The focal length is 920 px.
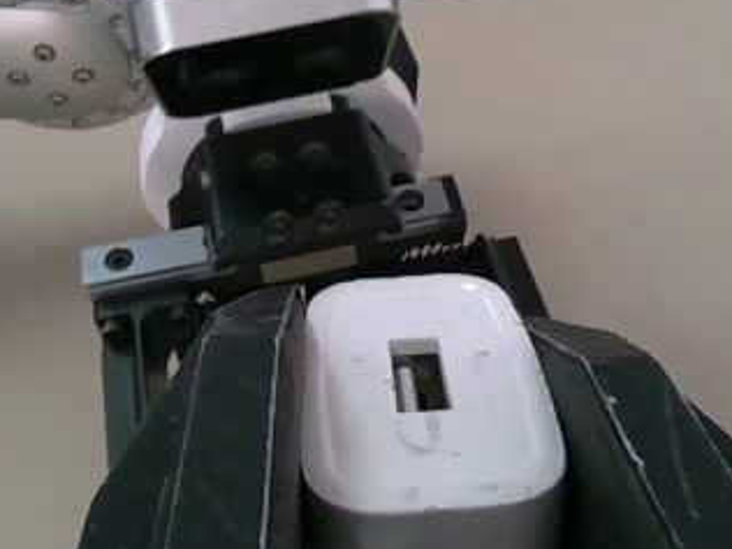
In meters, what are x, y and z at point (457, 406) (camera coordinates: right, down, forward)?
(0.008, 0.011, 0.080)

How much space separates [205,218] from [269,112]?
0.026 m

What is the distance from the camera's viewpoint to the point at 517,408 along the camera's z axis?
0.260ft

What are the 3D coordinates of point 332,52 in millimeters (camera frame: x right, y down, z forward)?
(-6, -38, 154)

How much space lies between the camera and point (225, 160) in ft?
0.599

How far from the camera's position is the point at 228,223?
0.176 m

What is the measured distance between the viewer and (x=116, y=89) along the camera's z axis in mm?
233

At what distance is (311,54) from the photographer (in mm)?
153

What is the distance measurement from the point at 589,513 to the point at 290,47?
0.327 ft

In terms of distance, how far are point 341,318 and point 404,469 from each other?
0.021 meters

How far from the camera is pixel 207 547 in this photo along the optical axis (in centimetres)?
6.0

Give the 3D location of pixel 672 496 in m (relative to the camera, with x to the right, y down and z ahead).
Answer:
(0.021, 0.015, 0.064)

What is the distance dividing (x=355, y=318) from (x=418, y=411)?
1.4cm

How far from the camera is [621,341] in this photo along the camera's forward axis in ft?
0.275

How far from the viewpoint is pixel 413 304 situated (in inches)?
3.65

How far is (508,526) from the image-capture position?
7.3 cm
